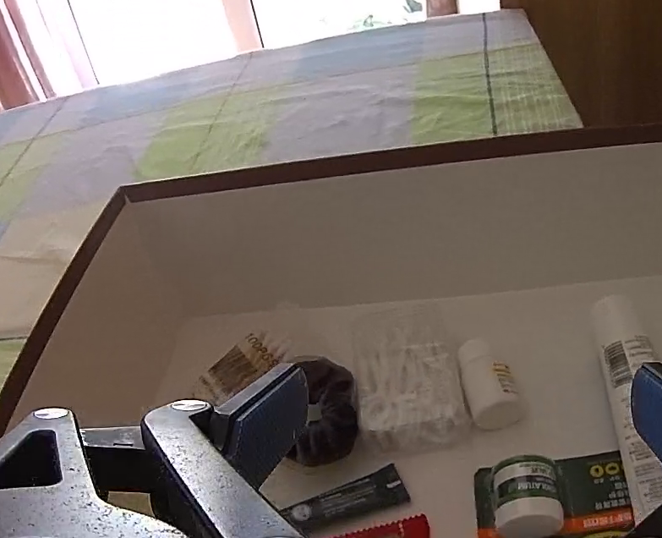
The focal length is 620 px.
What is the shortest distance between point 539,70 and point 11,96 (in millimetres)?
1548

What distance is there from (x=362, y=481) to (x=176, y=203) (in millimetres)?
197

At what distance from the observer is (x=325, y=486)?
319mm

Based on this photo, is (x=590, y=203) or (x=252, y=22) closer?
(x=590, y=203)

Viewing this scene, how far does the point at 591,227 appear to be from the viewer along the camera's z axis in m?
0.34

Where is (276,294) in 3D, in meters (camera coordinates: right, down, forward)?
(-0.037, 0.017, 0.421)

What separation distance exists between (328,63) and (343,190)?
40.0 cm

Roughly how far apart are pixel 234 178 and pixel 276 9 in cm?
173.7

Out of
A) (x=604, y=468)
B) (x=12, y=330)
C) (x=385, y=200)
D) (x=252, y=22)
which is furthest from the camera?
(x=252, y=22)

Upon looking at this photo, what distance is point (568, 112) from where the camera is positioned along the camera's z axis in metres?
0.53

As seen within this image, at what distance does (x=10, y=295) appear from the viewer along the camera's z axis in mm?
534

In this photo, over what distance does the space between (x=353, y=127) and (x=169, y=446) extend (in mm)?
533

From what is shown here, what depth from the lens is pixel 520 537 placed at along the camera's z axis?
0.857 ft

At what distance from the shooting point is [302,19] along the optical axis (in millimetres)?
1940

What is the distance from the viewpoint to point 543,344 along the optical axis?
35.1 centimetres

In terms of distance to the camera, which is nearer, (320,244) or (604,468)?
(604,468)

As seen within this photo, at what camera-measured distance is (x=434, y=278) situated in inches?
15.14

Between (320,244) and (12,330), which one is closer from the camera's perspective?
(320,244)

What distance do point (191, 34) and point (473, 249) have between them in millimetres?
1807

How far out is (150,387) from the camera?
0.39 metres

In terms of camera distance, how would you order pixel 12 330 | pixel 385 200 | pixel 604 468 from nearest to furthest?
pixel 604 468 < pixel 385 200 < pixel 12 330

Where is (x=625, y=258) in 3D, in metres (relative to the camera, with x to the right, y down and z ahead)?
(0.172, -0.005, 0.343)

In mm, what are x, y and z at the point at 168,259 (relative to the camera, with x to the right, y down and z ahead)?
(-108, -5, 410)
